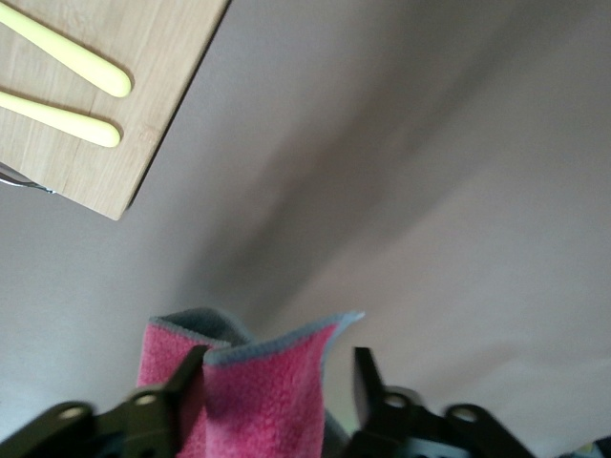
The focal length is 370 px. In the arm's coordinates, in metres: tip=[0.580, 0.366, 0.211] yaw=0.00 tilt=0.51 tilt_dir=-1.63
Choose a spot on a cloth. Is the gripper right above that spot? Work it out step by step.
Cloth: at (258, 402)
Spot straight below the gripper: (283, 364)
Offset right in the image: about -0.008 m
Offset up in the image: about 0.008 m (measured in the arm's xy plane; from this camera angle, the point appears below the landing spot)
Image right, in the arm's axes = (cos(yaw), sin(yaw)) = (cos(0.00), sin(0.00)) = (1.000, 0.000)
Image up, in the arm's axes = (-sin(yaw), cos(yaw)) = (0.000, 1.000)
Move = offset right * image right + offset up * image up = -0.008 * (1.000, 0.000) + 0.008 * (0.000, 1.000) = (-0.008, 0.008) m
Goal = tip + move = (0.580, 0.366) + (-0.008, 0.008) = (0.572, 0.374) m
Length of the move = sqrt((-0.008)^2 + 0.008^2) = 0.011 m
Lined up (within 0.02 m)? 0.011 < 0.02, so yes
